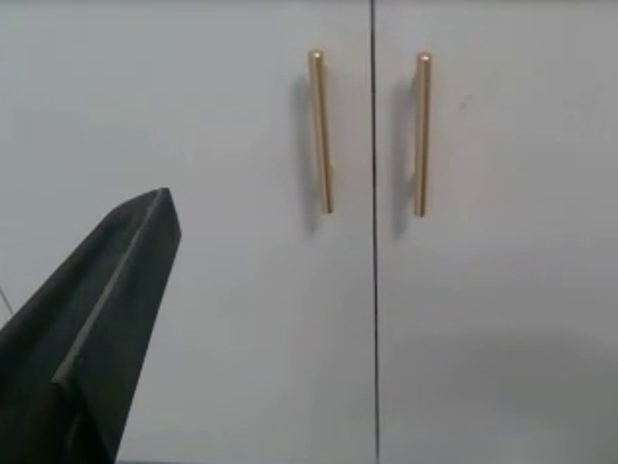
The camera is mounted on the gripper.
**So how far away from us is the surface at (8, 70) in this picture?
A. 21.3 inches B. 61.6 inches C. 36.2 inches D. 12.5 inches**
A

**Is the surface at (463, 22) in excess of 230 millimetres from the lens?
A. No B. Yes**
B

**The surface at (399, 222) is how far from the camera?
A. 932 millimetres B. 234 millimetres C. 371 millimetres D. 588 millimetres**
D

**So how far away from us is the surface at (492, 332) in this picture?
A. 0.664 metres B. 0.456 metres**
A

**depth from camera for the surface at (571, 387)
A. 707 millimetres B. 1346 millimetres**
A

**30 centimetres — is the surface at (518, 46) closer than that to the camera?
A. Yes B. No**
B

